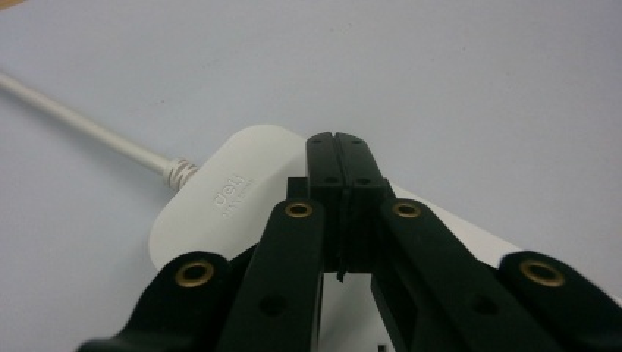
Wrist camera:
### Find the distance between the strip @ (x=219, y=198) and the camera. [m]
About 0.110 m

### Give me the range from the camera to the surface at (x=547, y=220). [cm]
About 14.7 cm

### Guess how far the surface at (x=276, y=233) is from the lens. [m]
About 0.069 m

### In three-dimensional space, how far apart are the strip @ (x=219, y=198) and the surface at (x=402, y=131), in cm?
About 10.6 cm

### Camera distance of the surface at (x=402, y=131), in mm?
About 171 mm

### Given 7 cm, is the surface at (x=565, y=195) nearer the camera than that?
No

